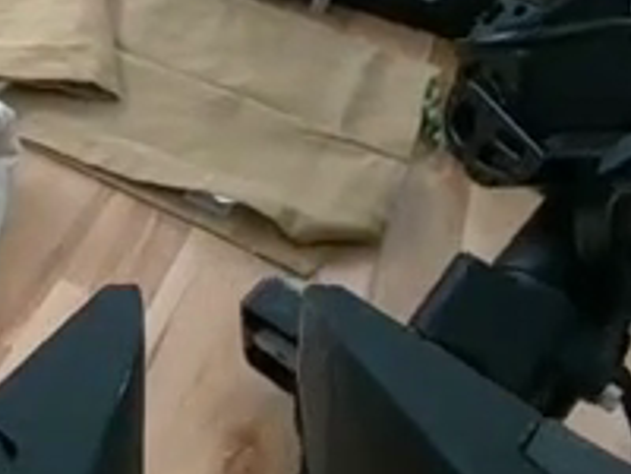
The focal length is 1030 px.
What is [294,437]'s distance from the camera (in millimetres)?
448

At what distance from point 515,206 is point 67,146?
10.25 inches

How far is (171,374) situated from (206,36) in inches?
11.38

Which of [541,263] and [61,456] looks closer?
[61,456]

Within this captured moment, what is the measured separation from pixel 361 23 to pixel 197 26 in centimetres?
12.8

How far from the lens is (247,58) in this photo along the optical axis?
660mm

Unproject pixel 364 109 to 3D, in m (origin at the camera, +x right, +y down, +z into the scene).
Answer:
(0.028, -0.080, 0.647)

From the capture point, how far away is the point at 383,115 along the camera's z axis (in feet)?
2.115

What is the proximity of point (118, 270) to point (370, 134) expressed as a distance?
0.659ft

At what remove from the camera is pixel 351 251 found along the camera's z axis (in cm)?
54.8

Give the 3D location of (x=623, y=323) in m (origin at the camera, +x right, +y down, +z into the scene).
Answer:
(0.109, 0.030, 0.398)

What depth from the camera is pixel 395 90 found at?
673mm

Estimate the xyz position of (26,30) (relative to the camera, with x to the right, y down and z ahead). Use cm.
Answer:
(-17.7, -12.7, 60.2)

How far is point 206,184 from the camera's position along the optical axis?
0.543 m

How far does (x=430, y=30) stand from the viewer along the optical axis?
2.464 ft

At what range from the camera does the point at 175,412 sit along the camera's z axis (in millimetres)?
439

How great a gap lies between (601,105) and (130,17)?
33.3 centimetres

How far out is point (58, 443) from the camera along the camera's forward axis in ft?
0.226

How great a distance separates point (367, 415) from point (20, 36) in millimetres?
556
